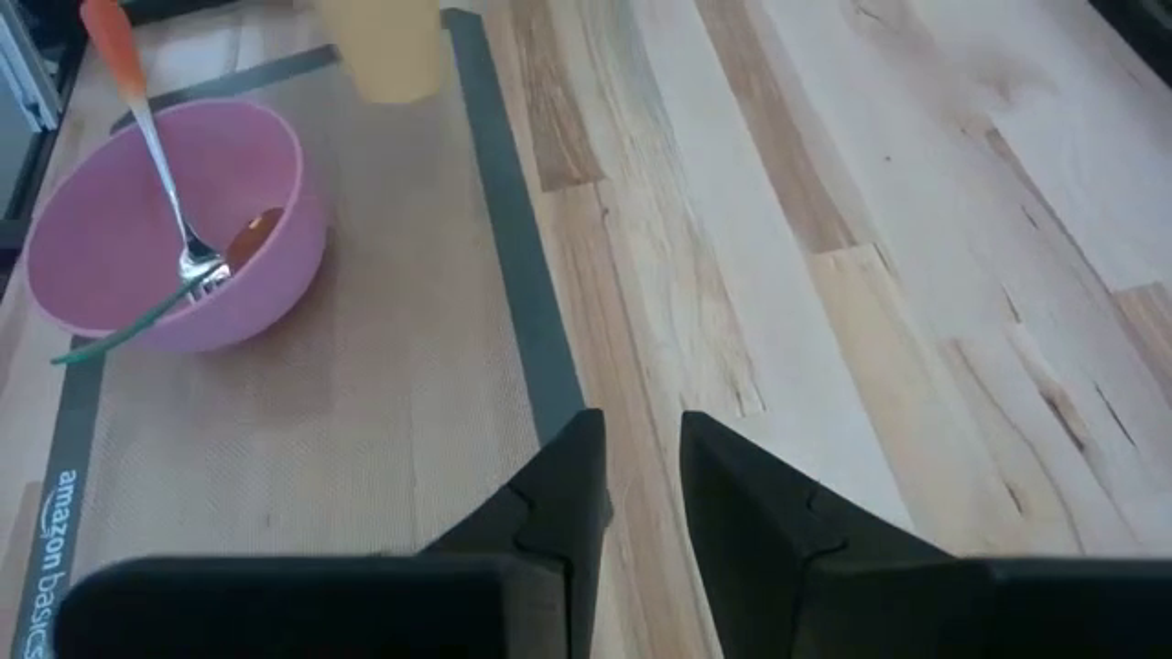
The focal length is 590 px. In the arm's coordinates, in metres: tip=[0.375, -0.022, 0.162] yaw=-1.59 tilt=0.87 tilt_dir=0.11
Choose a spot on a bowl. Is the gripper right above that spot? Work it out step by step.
Bowl: pixel (103, 248)
Where the gripper would land: (668, 561)
Error right in the picture ≈ -0.298 m
Error up in the picture ≈ 0.159 m
Picture right, in the arm's axes = (cos(yaw), sin(yaw)) = (cos(-1.59), sin(-1.59)) = (-0.019, -1.000)
Picture up, in the arm's axes = (-sin(yaw), cos(yaw)) = (1.000, -0.019)
Move = error right × picture right + error up × picture up = -0.298 × (-0.019, -1.000) + 0.159 × (1.000, -0.019) = (0.165, 0.295) m
Target = tip + move = (0.375, -0.022) + (0.165, 0.295) = (0.540, 0.273) m
Length of the move = √(0.165² + 0.295²) = 0.338 m
Lined up (within 0.02 m)? 0.338 ≥ 0.02, so no
